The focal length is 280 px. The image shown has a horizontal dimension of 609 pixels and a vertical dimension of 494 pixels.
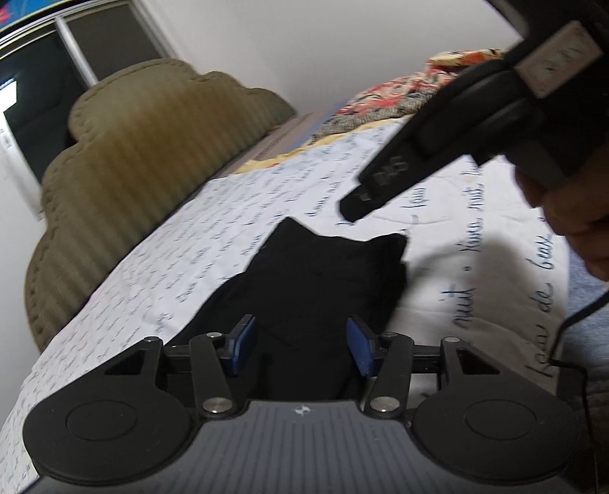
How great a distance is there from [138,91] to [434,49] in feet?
5.613

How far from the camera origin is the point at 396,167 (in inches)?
4.21

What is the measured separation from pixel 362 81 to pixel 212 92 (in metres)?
0.987

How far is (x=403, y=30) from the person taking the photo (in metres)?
1.281

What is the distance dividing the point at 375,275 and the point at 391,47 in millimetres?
1850

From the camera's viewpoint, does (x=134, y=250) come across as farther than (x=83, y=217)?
No

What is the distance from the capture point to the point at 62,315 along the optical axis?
78.6 centimetres

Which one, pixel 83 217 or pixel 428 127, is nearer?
pixel 428 127

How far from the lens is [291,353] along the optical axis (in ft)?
0.576

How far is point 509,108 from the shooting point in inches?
2.66

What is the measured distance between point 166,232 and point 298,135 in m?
0.713

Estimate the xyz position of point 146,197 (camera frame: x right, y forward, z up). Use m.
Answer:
(-0.715, 1.135, 0.244)

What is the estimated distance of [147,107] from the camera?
3.697 ft

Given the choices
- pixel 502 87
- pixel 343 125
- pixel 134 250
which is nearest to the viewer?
pixel 502 87

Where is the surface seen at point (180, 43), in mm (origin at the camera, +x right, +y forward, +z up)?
(-758, 1274, 1275)

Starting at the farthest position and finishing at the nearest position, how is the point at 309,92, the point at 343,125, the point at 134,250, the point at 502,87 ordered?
the point at 309,92 > the point at 343,125 > the point at 134,250 > the point at 502,87

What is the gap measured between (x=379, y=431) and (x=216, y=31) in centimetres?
220.5

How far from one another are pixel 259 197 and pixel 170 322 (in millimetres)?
322

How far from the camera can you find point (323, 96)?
1.848 metres

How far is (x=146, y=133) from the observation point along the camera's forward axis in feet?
3.708

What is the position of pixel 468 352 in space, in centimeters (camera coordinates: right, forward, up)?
(5.4, 7.7, -3.3)

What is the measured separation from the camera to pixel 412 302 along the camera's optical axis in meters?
0.188

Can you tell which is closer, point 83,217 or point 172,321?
point 172,321
